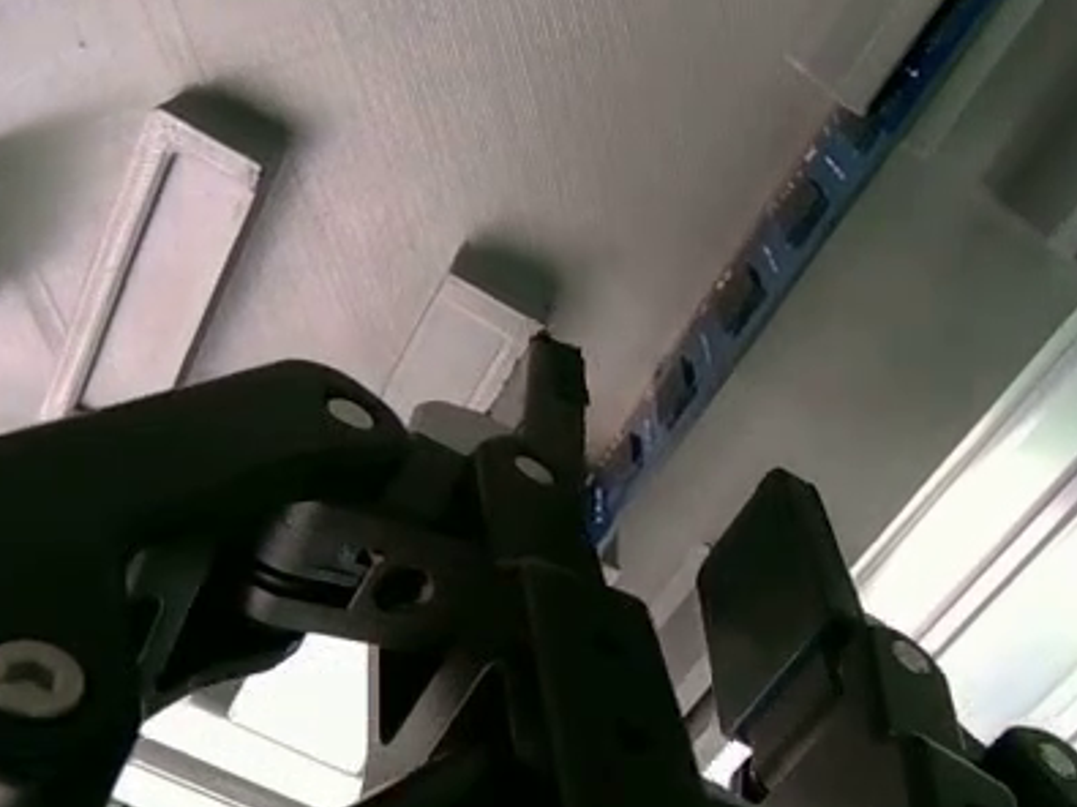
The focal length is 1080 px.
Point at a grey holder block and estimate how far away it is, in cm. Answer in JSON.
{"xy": [208, 154], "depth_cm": 15.3}
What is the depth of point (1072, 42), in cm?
15.3
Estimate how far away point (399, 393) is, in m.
0.175
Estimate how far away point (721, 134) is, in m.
0.161
